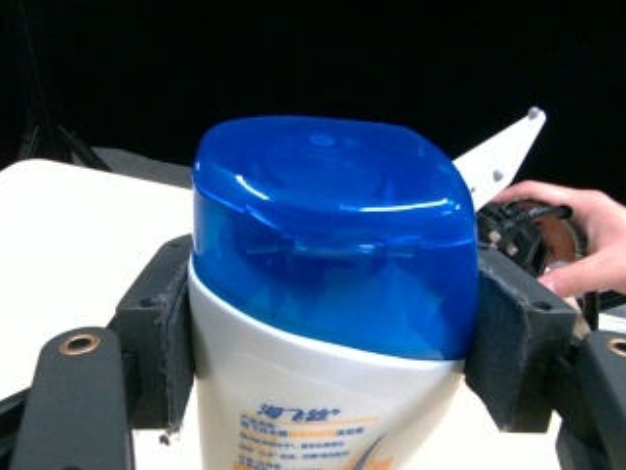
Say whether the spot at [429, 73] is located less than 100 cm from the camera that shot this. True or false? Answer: true
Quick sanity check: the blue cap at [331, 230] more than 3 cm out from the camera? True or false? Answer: true
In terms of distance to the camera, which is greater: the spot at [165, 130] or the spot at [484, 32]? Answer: the spot at [165, 130]
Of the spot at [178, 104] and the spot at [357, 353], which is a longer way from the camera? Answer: the spot at [178, 104]
